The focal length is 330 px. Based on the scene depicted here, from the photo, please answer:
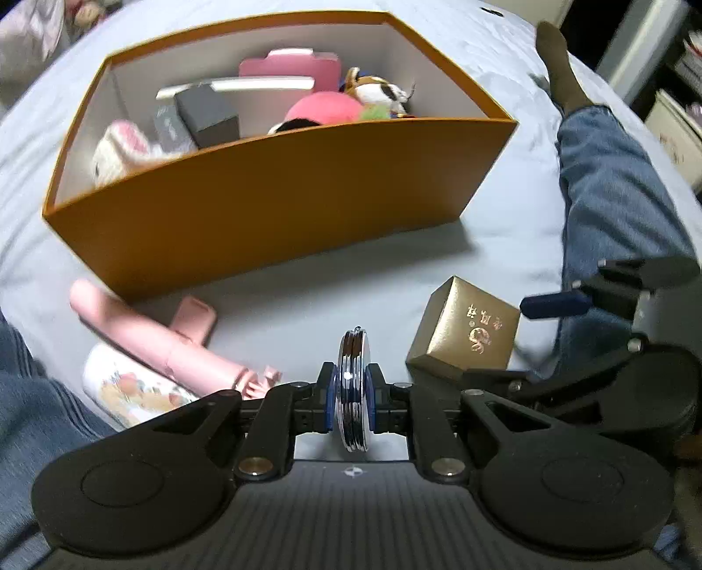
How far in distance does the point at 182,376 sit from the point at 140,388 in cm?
3.5

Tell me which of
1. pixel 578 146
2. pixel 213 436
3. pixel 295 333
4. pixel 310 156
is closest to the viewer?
pixel 213 436

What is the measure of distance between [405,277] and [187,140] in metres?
0.20

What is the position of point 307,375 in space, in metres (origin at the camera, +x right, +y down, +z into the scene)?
(-0.031, 0.059, 0.208)

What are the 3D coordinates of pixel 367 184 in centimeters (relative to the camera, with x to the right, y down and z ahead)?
(0.9, -6.4, 19.9)

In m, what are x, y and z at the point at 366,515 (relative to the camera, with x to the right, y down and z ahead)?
(0.002, 0.041, 0.047)

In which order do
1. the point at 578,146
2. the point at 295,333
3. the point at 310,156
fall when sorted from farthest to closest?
1. the point at 578,146
2. the point at 295,333
3. the point at 310,156

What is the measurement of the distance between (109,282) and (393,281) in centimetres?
21.0

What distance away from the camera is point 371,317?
231mm

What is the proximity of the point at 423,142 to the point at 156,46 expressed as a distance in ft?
0.92

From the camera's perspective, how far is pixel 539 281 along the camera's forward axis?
28.6 cm

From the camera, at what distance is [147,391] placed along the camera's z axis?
0.17 m

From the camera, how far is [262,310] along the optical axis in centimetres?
22.3

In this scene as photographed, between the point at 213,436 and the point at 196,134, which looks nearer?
the point at 213,436

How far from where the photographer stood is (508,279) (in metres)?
0.28

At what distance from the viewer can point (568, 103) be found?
43.3 cm

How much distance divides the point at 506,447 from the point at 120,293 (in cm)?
24.8

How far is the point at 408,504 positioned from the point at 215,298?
0.685ft

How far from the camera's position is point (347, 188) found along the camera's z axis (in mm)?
195

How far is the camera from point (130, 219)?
0.469 ft

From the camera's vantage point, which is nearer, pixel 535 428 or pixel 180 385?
pixel 535 428

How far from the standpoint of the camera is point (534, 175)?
350mm
